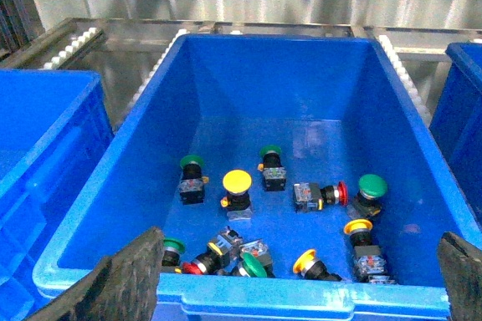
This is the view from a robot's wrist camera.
how much do we shift the wrist sideways to center the fingers on the yellow button located at 238,180 It comes to 0.049 metres left.
Project the fingertip-to-yellow button located at 238,180 vector onto the approach axis: how long is it? Something like 0.332 metres.
